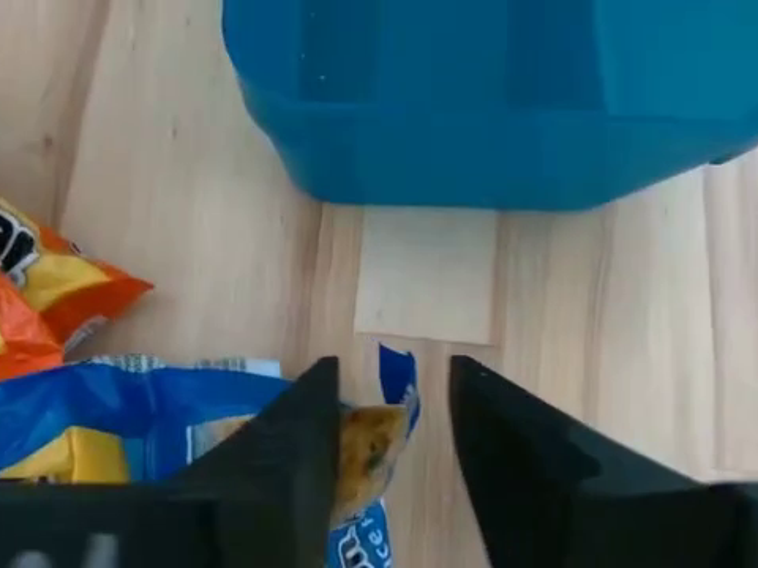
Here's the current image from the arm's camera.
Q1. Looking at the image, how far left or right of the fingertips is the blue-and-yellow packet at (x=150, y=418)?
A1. left: 5.4 centimeters

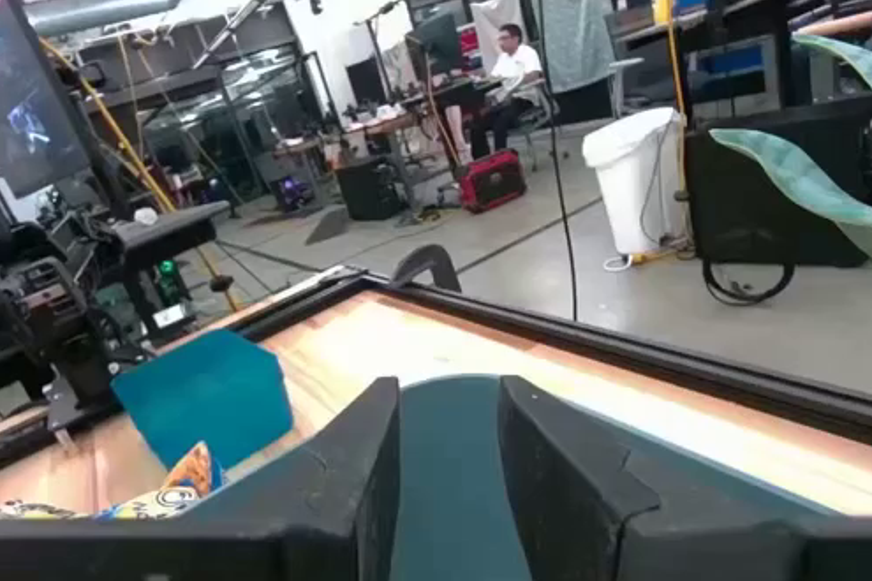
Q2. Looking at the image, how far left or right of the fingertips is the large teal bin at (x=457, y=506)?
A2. right: 1.6 centimeters

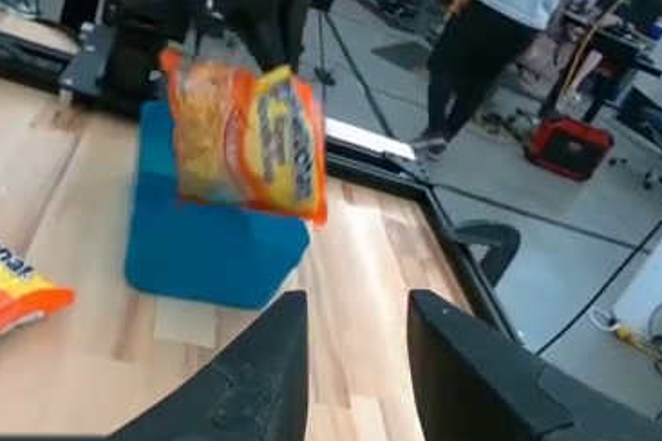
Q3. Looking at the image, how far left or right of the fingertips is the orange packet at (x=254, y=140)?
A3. left: 4.4 centimeters

